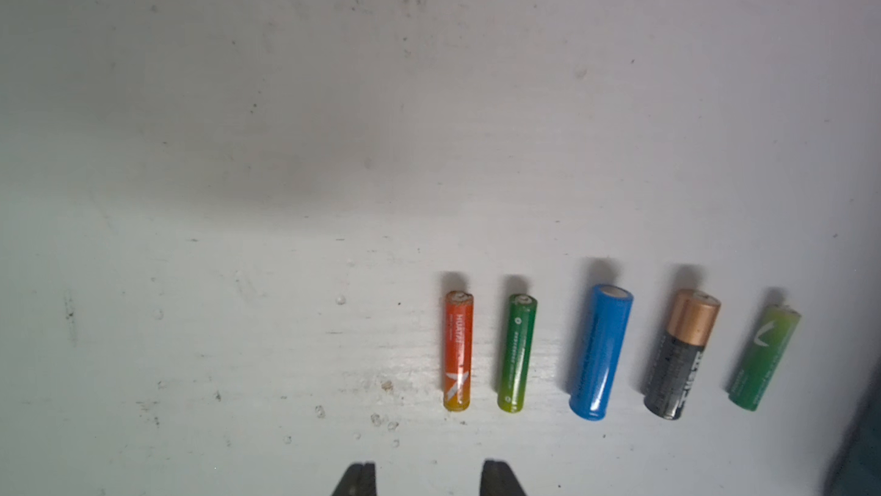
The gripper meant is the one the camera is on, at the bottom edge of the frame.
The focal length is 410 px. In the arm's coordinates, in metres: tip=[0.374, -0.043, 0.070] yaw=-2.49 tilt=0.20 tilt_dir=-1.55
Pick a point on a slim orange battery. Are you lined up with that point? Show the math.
Slim orange battery: pixel (457, 351)
Spot straight below the gripper: (414, 342)
Offset right in the picture ≈ 0.014 m
Offset up in the picture ≈ 0.000 m
Picture right, in the arm's axes = (cos(yaw), sin(yaw)) = (cos(-2.49), sin(-2.49)) = (-0.795, -0.606)
Picture up, in the arm's axes = (-sin(yaw), cos(yaw)) = (0.606, -0.795)
Move = offset right * picture right + offset up * picture up = 0.014 * (-0.795, -0.606) + 0.000 * (0.606, -0.795) = (-0.011, -0.008) m
Goal = tip + move = (0.374, -0.043) + (-0.011, -0.008) = (0.363, -0.051) m
Distance to move = sqrt((-0.011)^2 + (-0.008)^2) = 0.014 m
Lined up (within 0.02 m)? 0.014 < 0.02, so yes
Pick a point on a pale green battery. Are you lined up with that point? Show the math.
Pale green battery: pixel (764, 358)
Spot straight below the gripper: (414, 342)
Offset right in the picture ≈ 0.140 m
Offset up in the picture ≈ -0.013 m
Picture right, in the arm's axes = (cos(yaw), sin(yaw)) = (cos(-2.49), sin(-2.49)) = (-0.795, -0.606)
Picture up, in the arm's axes = (-sin(yaw), cos(yaw)) = (0.606, -0.795)
Move = offset right * picture right + offset up * picture up = 0.140 * (-0.795, -0.606) + (-0.013) * (0.606, -0.795) = (-0.119, -0.075) m
Goal = tip + move = (0.374, -0.043) + (-0.119, -0.075) = (0.255, -0.118) m
Distance to move = sqrt((-0.119)^2 + (-0.075)^2) = 0.141 m
Lined up (within 0.02 m)? 0.141 >= 0.02, so no
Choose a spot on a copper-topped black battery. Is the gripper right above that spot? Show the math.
Copper-topped black battery: pixel (680, 360)
Spot straight below the gripper: (414, 342)
Offset right in the picture ≈ 0.100 m
Offset up in the picture ≈ -0.008 m
Picture right, in the arm's axes = (cos(yaw), sin(yaw)) = (cos(-2.49), sin(-2.49)) = (-0.795, -0.606)
Picture up, in the arm's axes = (-sin(yaw), cos(yaw)) = (0.606, -0.795)
Move = offset right * picture right + offset up * picture up = 0.100 * (-0.795, -0.606) + (-0.008) * (0.606, -0.795) = (-0.084, -0.054) m
Goal = tip + move = (0.374, -0.043) + (-0.084, -0.054) = (0.290, -0.097) m
Distance to move = sqrt((-0.084)^2 + (-0.054)^2) = 0.100 m
Lined up (within 0.02 m)? 0.100 >= 0.02, so no
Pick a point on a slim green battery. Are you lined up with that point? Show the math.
Slim green battery: pixel (516, 353)
Spot straight below the gripper: (414, 342)
Offset right in the picture ≈ 0.036 m
Offset up in the picture ≈ -0.002 m
Picture right, in the arm's axes = (cos(yaw), sin(yaw)) = (cos(-2.49), sin(-2.49)) = (-0.795, -0.606)
Picture up, in the arm's axes = (-sin(yaw), cos(yaw)) = (0.606, -0.795)
Move = offset right * picture right + offset up * picture up = 0.036 * (-0.795, -0.606) + (-0.002) * (0.606, -0.795) = (-0.030, -0.020) m
Goal = tip + move = (0.374, -0.043) + (-0.030, -0.020) = (0.344, -0.063) m
Distance to move = sqrt((-0.030)^2 + (-0.020)^2) = 0.036 m
Lined up (within 0.02 m)? 0.036 >= 0.02, so no
